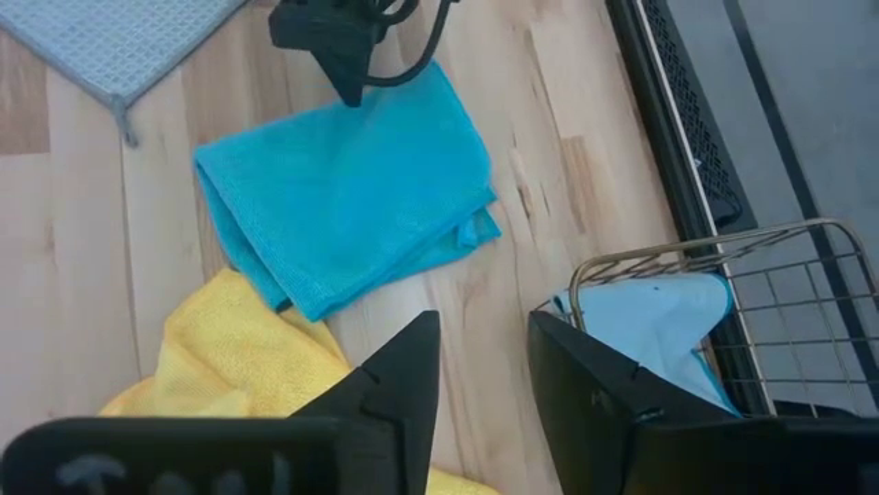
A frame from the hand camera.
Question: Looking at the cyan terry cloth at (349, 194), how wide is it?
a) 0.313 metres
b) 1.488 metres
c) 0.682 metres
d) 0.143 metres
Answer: d

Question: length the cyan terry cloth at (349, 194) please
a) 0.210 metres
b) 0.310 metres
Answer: a

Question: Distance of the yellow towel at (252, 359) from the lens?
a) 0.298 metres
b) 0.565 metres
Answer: a

